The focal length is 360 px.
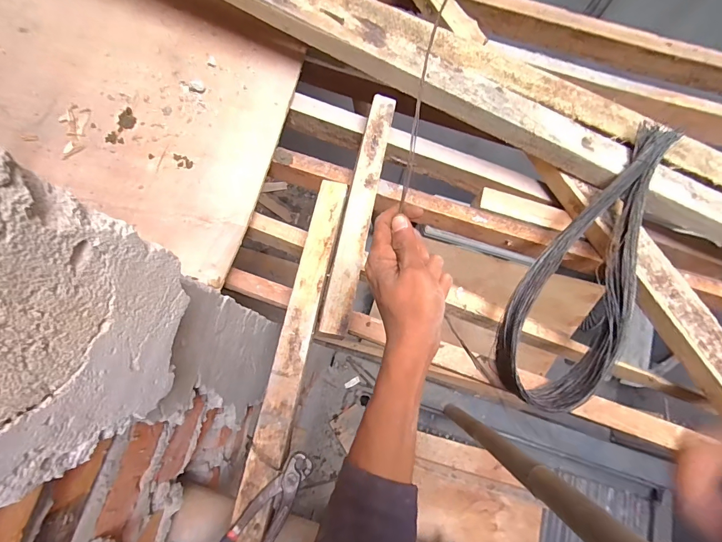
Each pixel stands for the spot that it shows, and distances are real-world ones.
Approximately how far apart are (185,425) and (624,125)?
71.1cm

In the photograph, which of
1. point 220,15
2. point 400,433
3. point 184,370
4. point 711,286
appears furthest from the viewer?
point 220,15

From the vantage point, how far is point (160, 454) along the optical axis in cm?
33.0

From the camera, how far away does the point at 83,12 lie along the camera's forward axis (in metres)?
0.60

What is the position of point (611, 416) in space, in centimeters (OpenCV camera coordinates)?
(34.6, 20.2, 49.5)

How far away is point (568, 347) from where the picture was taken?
1.757ft

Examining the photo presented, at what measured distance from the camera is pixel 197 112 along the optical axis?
1.855ft

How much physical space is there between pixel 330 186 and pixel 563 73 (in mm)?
510

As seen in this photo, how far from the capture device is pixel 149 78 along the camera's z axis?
57.8 centimetres

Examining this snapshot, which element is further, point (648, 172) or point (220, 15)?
point (220, 15)

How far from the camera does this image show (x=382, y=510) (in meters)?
0.24

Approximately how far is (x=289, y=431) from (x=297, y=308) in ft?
0.47

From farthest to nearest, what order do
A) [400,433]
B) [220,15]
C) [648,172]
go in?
[220,15]
[648,172]
[400,433]

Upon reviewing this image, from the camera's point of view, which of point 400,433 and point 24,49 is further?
point 24,49

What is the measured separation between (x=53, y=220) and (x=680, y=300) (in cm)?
66.2

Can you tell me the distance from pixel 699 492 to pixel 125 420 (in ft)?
1.01

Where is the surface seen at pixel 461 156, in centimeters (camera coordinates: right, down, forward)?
(16.7, -19.0, 59.5)

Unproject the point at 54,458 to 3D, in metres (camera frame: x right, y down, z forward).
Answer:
(-0.139, 0.085, 0.162)

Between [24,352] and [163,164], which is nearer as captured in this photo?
[24,352]

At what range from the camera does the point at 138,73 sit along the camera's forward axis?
22.77 inches

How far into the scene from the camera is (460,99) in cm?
50.7

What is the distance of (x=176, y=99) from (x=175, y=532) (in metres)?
0.60

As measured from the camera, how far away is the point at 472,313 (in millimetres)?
549
